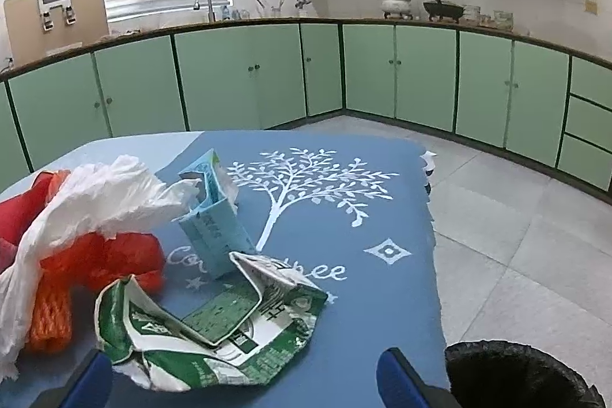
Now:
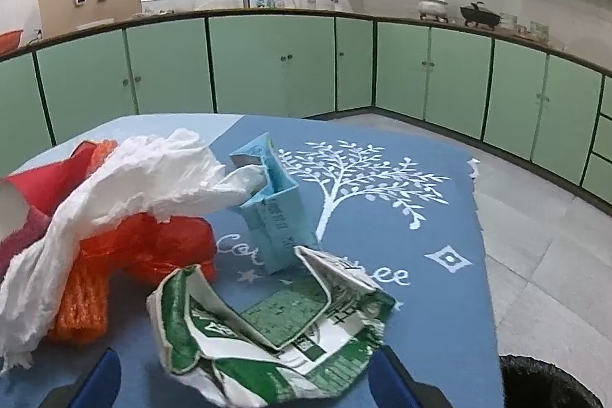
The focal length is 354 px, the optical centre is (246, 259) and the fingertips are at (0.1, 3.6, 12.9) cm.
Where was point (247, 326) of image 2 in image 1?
[182, 325]
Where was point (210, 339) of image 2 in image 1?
[145, 336]
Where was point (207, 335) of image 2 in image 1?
[143, 333]
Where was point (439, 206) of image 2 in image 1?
[383, 202]
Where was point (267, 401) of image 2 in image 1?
[190, 386]
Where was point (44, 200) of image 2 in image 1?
[10, 231]
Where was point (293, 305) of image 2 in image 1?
[230, 305]
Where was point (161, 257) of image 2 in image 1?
[113, 270]
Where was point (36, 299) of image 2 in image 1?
[11, 316]
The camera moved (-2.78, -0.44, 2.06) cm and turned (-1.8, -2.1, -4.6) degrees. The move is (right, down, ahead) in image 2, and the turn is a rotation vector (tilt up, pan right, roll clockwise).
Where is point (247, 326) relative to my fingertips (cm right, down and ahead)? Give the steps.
Match in image 1: (182, 325)
Lens distortion: small
Without the rotation = (182, 325) rotated by (1.8, 2.1, 4.6) degrees = (191, 308)
Disparity in x = 191 − 247 = -56 px
Pixels from centre = 191 − 246 = -55 px
Depth = (focal length × move right − pixels from centre × move ahead) / disparity = (354 × (-2.78) − (-55) × 2.06) / (-56) = (-984.12 − (-113.3)) / (-56) = -870.82 / (-56) = 15.6 cm
Right of the camera = (x − centre x) × depth / focal length = (247 − 246) × 15.6 / 354 = 0.0 cm
Down from the camera = (y − centre y) × depth / focal length = (326 − 259) × 15.6 / 354 = 3.0 cm
Offset = (right, down, depth) − fingertips = (0.0, 3.0, 15.6) − (0.1, 3.6, 12.9) = (-0.1, -0.6, 2.7) cm
Between the fingers? no
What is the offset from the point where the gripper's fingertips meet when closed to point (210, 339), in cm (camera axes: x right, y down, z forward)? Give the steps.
Match in image 1: (145, 336)
Lens distortion: too large to triangulate
Estimated depth ≈ 12.3 cm
Right of the camera = (x − centre x) × depth / focal length = (210 − 246) × 12.3 / 354 = -1.3 cm
Down from the camera = (y − centre y) × depth / focal length = (339 − 259) × 12.3 / 354 = 2.8 cm
Offset = (right, down, depth) − fingertips = (-1.3, 2.8, 12.3) − (0.1, 3.6, 12.9) = (-1.4, -0.8, -0.6) cm
Between the fingers? yes
